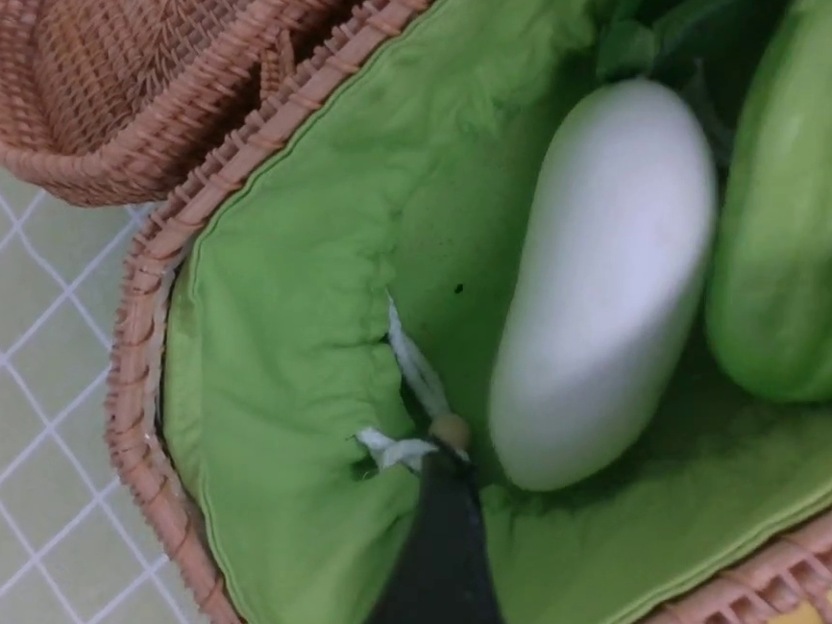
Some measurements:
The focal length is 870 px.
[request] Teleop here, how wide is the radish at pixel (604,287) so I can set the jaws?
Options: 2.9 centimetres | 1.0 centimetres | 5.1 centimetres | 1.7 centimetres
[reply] 5.1 centimetres
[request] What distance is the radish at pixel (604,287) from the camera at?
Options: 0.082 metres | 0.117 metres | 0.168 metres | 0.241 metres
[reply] 0.241 metres
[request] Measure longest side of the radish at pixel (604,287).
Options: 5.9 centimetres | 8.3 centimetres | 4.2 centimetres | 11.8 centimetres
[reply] 11.8 centimetres
